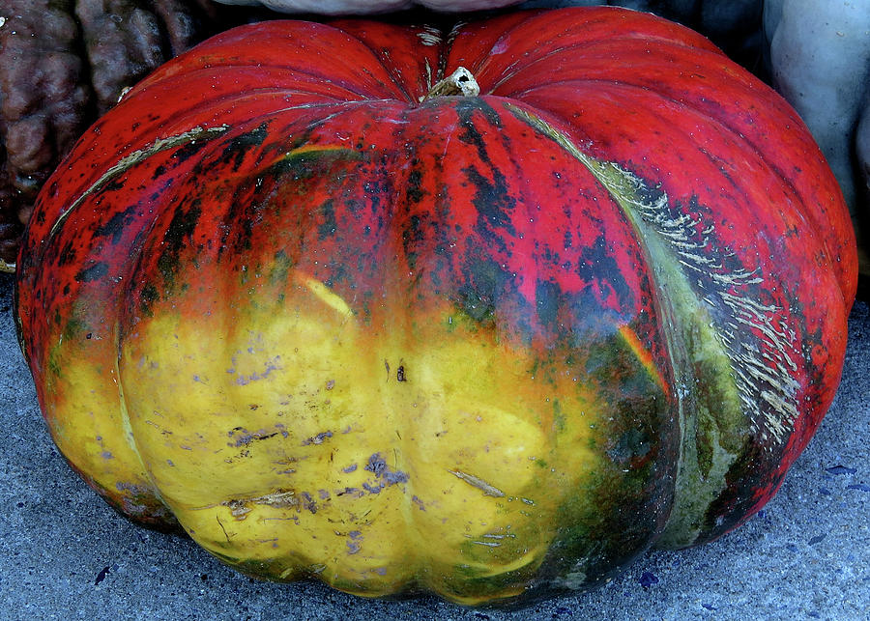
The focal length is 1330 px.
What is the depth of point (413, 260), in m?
0.547
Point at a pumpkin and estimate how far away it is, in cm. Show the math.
Position in the image: (439, 297)
Opposite edges: (21, 315), (851, 286)
Span in pixels = sqrt((851 - 21)^2 + (315 - 286)^2) = 831 px
Physical span ≈ 36.1 cm
Depth = focal length * physical span / span in pixels = 1330 * 36.1 / 831 = 57.8 cm
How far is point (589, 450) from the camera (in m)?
0.553
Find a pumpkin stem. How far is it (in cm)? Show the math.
Position in the image: (454, 85)
Opposite edges: (420, 98), (477, 80)
Span in pixels = sqrt((477 - 420)^2 + (98 - 80)^2) = 60 px
Physical span ≈ 2.8 cm
Depth = focal length * physical span / span in pixels = 1330 * 2.8 / 60 = 62.1 cm
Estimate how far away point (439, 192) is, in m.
0.556
